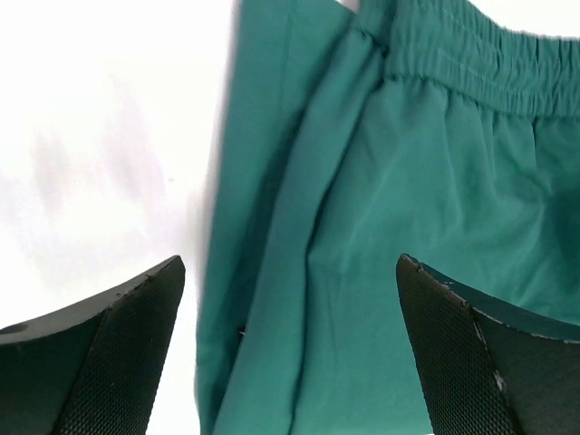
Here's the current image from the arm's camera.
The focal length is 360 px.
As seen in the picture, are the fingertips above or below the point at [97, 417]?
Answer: Above
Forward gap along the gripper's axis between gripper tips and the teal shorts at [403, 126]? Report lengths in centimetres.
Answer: 7 centimetres
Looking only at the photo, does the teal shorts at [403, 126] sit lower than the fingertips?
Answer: No
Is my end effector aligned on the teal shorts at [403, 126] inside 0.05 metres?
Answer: No
